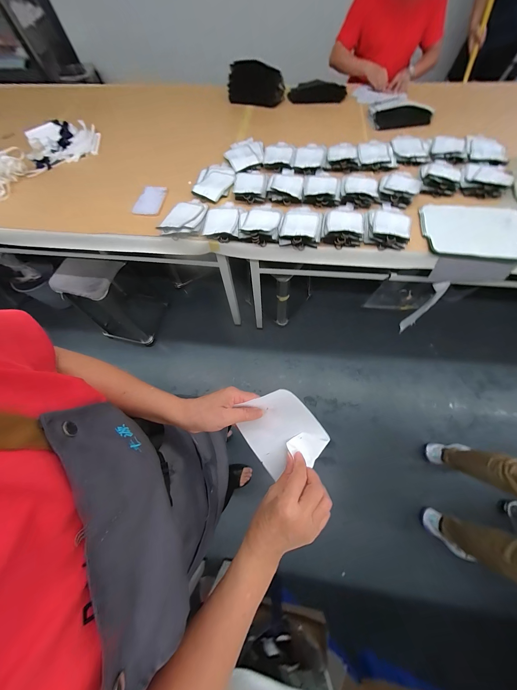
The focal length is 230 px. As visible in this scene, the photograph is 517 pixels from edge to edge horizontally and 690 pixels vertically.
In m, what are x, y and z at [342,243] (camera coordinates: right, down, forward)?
(0.293, -0.355, 0.797)

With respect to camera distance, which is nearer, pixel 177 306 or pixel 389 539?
pixel 389 539

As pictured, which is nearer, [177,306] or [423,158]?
[423,158]

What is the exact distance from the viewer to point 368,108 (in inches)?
44.88

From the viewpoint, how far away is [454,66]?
1.46 meters

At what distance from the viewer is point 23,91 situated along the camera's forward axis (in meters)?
1.24

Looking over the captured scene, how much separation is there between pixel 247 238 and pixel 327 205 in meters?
0.35

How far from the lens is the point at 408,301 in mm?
1101

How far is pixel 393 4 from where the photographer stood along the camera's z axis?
40.01 inches

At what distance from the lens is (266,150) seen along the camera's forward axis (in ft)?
3.39

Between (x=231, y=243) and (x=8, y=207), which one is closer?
(x=231, y=243)

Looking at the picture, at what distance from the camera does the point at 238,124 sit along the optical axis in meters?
1.22

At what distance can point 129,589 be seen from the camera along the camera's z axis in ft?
0.60

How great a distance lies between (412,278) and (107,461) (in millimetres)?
1116

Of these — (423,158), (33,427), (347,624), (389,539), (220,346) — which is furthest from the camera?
(220,346)

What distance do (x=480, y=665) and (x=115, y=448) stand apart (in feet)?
4.91

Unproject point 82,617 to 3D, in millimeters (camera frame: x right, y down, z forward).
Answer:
(-127, 196, 165)

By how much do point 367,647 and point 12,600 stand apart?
1.33 metres

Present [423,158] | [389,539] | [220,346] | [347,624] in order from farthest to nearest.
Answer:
[220,346], [389,539], [423,158], [347,624]

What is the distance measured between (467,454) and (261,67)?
1872 mm

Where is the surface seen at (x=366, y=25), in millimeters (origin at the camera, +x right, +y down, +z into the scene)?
(504, -1489, 1067)

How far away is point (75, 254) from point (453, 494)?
2114 millimetres

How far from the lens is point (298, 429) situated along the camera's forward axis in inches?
14.42
